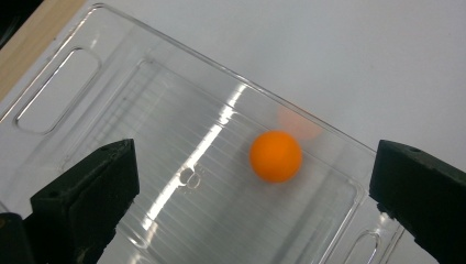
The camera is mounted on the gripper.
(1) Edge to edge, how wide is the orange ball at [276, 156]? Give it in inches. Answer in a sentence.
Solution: Side to side, the width of the orange ball at [276, 156] is about 1.5 in.
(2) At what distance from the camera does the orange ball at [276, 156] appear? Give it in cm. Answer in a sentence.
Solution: The distance between the lens and the orange ball at [276, 156] is 17.3 cm.
